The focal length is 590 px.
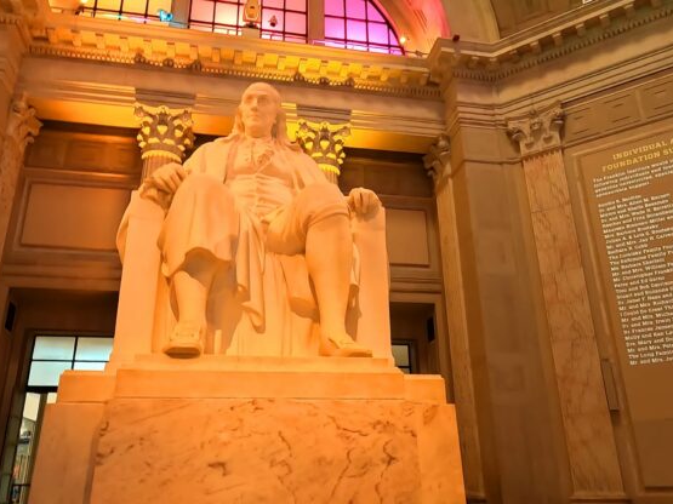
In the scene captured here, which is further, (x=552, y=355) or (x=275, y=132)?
(x=552, y=355)

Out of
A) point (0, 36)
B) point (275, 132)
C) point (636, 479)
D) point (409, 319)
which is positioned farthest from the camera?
point (409, 319)

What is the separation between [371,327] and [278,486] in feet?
3.32

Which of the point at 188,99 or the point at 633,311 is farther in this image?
the point at 188,99

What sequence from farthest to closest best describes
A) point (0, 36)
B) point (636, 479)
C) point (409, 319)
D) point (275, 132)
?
point (409, 319), point (0, 36), point (636, 479), point (275, 132)

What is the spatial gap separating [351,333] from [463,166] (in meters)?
5.03

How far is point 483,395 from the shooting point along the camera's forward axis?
259 inches

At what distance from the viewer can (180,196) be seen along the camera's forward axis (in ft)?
9.14

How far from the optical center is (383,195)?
875 centimetres

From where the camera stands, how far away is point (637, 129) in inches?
263

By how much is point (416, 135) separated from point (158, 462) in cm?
679

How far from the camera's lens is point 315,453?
2.25m

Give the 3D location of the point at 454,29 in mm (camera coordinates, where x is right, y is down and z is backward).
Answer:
(1628, -3080, -8178)

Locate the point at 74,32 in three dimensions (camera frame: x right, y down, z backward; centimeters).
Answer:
(-328, -276, -740)

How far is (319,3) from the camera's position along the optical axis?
375 inches

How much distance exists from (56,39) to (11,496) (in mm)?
5658

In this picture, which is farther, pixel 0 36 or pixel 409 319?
pixel 409 319

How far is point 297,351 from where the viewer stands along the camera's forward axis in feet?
9.37

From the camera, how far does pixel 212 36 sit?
7.69 meters

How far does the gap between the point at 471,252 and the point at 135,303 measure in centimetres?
510

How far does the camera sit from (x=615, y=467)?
5720 millimetres

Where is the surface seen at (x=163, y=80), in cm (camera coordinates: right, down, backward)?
(-229, -227, -781)

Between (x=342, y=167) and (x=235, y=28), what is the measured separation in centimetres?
269
